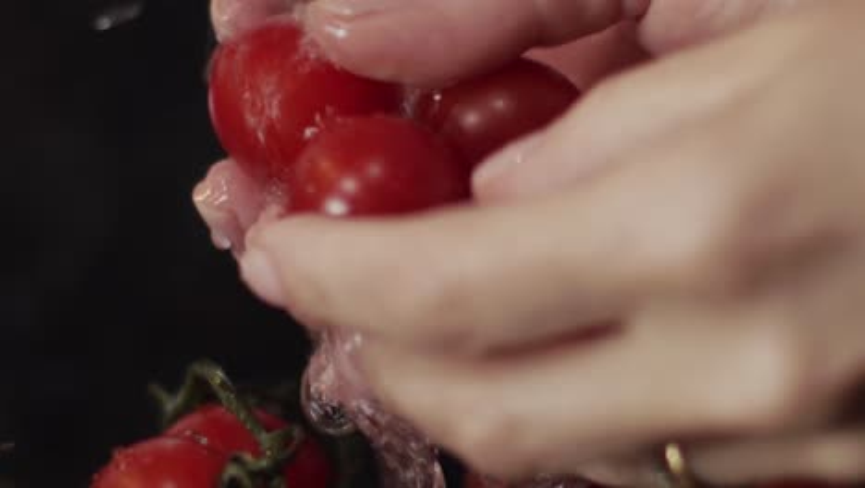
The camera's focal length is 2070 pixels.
(1) how far between the red cherry tomato located at (281, 95) and point (507, 342)
Roughly is fine. Say it as you would aloud.
Solution: Eighty-six millimetres.
(2) Depth estimate for the red cherry tomato located at (281, 95), please. Roughly is fine. Say it as you would aloud.
Solution: Three hundred six millimetres.
(3) Tell me if point (740, 335) is nearer to the camera than 400 millimetres.
Solution: Yes.
